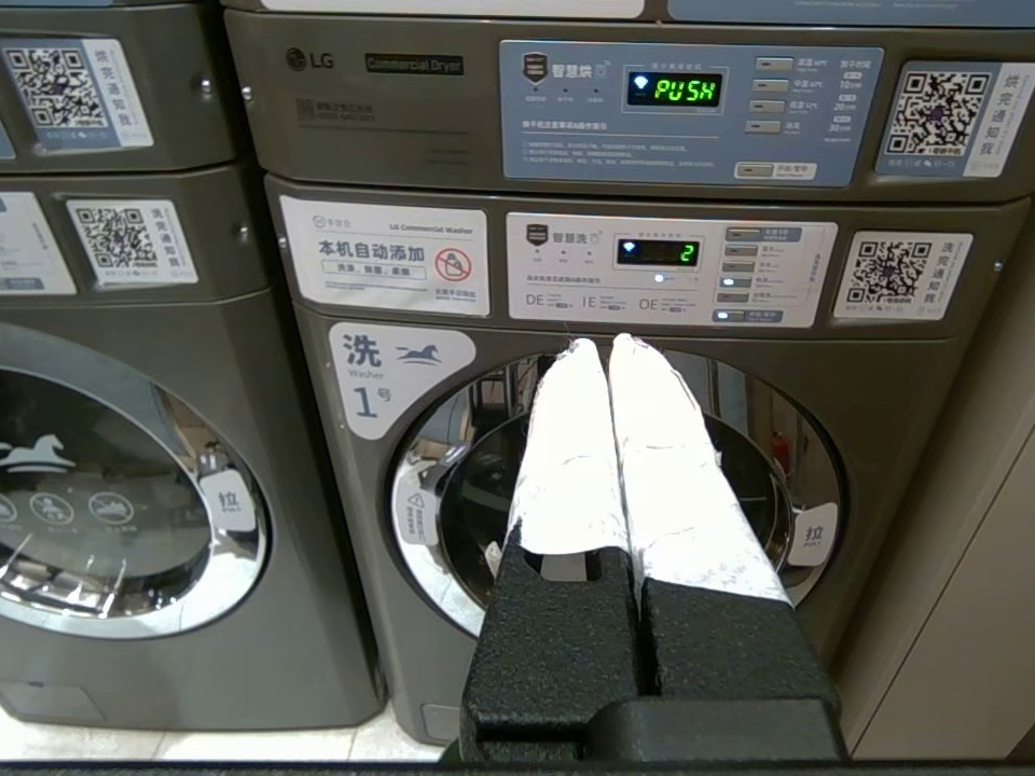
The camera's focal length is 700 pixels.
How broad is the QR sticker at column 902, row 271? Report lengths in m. It's about 0.105 meters across.
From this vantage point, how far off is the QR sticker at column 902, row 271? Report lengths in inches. Approximately 24.4 inches.
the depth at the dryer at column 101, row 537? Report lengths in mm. Approximately 928 millimeters.
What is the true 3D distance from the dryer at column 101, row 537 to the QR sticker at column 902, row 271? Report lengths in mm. Looks like 1008 millimeters.
